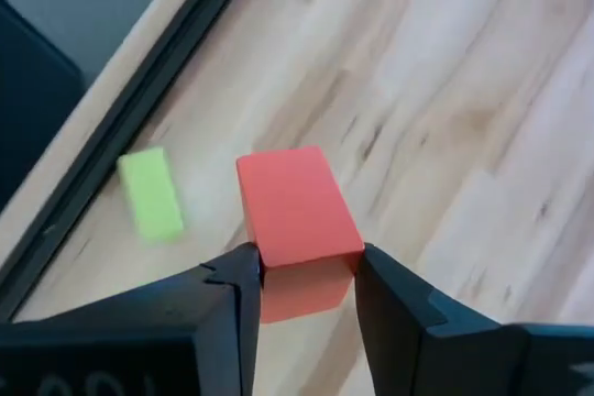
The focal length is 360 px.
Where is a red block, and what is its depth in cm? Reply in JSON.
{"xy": [296, 221], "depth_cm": 10.7}
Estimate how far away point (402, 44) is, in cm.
27.1
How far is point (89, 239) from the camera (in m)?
0.244
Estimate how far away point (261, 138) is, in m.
0.258
